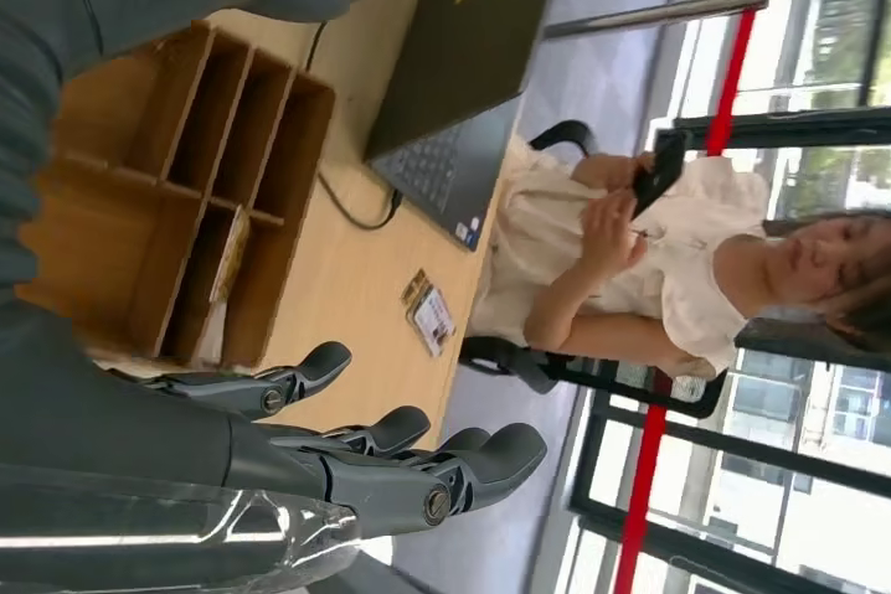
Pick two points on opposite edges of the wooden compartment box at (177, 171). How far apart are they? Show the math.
Actual span ≈ 20.0 cm
Edge pixels: (125, 355), (217, 32)
Span in the image = √((217 − 125)² + (355 − 32)²) = 336 px
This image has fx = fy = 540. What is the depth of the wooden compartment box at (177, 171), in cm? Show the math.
Depth = focal length × actual span / span in the image = 540 × 20.0 / 336 = 32.1 cm
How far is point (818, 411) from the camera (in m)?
2.851
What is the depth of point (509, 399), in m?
2.607
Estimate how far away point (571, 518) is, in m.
3.253
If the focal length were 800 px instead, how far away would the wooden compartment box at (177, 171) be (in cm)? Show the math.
Depth = focal length × actual span / span in the image = 800 × 20.0 / 336 = 47.6 cm
